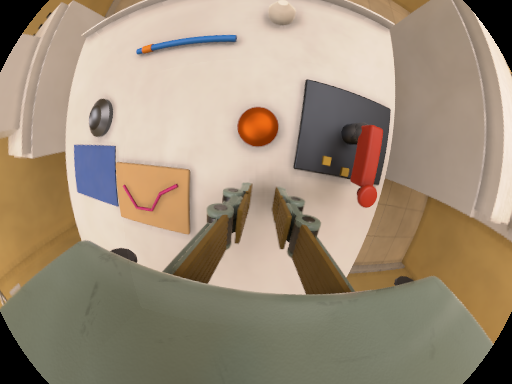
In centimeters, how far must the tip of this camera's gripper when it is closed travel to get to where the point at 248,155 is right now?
7.2

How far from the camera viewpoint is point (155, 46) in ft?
0.555

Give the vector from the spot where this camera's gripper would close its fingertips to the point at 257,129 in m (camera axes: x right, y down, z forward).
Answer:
(-0.006, -0.091, 0.005)

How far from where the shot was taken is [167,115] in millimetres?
215

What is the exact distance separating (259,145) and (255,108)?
49 mm

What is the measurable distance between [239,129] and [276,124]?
48 millimetres

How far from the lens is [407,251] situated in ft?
4.167

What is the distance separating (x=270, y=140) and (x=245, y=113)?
48 mm

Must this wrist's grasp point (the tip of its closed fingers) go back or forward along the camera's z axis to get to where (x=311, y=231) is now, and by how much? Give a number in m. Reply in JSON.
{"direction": "back", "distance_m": 0.081}

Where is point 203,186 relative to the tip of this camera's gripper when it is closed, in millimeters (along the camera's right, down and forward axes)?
(-85, -21, 45)

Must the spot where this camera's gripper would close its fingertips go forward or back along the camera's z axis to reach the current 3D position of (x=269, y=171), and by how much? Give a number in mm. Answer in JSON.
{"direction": "forward", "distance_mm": 35}

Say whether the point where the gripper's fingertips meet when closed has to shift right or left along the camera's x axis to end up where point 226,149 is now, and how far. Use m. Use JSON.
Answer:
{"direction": "left", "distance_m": 0.048}

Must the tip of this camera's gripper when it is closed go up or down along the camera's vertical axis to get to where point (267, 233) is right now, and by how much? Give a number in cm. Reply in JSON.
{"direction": "down", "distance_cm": 5.2}

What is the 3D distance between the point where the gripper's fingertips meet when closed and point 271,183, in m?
0.049

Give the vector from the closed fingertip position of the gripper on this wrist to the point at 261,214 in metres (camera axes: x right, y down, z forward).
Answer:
(0.001, 0.021, 0.054)

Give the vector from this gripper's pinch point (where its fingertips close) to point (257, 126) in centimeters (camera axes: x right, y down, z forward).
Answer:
(-0.6, -9.5, 0.3)

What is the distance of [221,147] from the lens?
228mm

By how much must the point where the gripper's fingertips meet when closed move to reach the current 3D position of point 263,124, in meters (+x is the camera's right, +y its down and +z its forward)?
(0.002, -0.097, 0.002)

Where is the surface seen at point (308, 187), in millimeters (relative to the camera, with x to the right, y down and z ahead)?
(76, -7, 239)

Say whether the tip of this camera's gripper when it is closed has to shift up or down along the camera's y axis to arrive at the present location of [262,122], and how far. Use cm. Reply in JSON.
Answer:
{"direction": "up", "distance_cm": 10.0}
